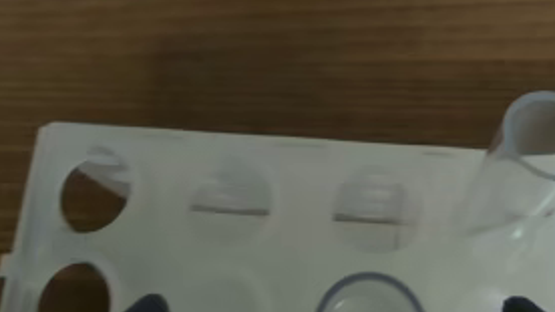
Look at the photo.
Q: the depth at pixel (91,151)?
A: 0.149 m
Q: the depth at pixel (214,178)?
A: 0.146 m
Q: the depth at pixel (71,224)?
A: 0.152 m
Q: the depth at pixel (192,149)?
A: 0.148 m
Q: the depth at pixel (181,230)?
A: 0.145 m
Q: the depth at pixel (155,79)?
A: 0.253 m
